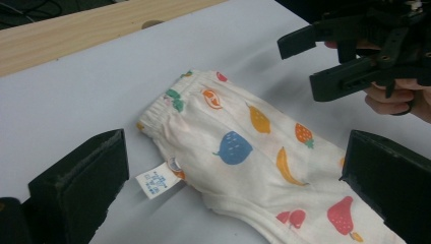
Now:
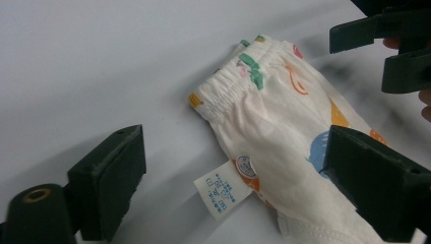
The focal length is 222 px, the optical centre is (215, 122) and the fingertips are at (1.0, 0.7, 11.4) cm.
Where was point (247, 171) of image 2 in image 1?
[175, 167]
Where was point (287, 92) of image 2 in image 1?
[198, 110]
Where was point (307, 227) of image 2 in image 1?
[212, 197]
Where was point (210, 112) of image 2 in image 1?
[150, 132]
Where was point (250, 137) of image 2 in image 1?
[174, 145]
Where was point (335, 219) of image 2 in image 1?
[231, 189]
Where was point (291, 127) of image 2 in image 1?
[205, 133]
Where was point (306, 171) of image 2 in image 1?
[212, 161]
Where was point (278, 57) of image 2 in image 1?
[199, 86]
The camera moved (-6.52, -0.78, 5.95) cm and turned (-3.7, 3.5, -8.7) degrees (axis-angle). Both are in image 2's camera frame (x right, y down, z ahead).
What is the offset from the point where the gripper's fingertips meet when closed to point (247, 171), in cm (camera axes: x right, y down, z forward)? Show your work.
In image 1: (175, 167)
Lens distortion: small
Corrected for the turn = (175, 167) rotated by (3.7, -3.5, 8.7) degrees = (156, 145)
Disparity in x = 156 - 247 = -91 px
Pixels from centre = 156 - 215 = -59 px
Depth = (focal length * move right - pixels from centre * move ahead) / disparity = (222 * (-6.52) - (-59) * 5.95) / (-91) = (-1447.44 - (-351.05)) / (-91) = -1096.39 / (-91) = 12.0 cm
Right of the camera = (x - centre x) * depth / focal length = (247 - 215) * 12.0 / 222 = 1.7 cm
Down from the camera = (y - centre y) * depth / focal length = (171 - 122) * 12.0 / 222 = 2.6 cm
Offset = (right, down, depth) - fingertips = (1.7, 2.6, 12.0) - (1.0, 0.7, 11.4) = (0.7, 1.9, 0.6) cm
Between the fingers? no
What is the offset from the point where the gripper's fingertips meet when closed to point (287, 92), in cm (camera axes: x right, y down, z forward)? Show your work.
In image 1: (198, 110)
Lens distortion: small
Corrected for the turn = (198, 110) rotated by (3.7, -3.5, 8.7) degrees = (187, 92)
Disparity in x = 187 - 287 = -100 px
Pixels from centre = 187 - 215 = -28 px
Depth = (focal length * move right - pixels from centre * move ahead) / disparity = (222 * (-6.52) - (-28) * 5.95) / (-100) = (-1447.44 - (-166.6)) / (-100) = -1280.84 / (-100) = 12.8 cm
Right of the camera = (x - centre x) * depth / focal length = (287 - 215) * 12.8 / 222 = 4.2 cm
Down from the camera = (y - centre y) * depth / focal length = (92 - 122) * 12.8 / 222 = -1.7 cm
Offset = (right, down, depth) - fingertips = (4.2, -1.7, 12.8) - (1.0, 0.7, 11.4) = (3.2, -2.4, 1.4) cm
Between the fingers? no
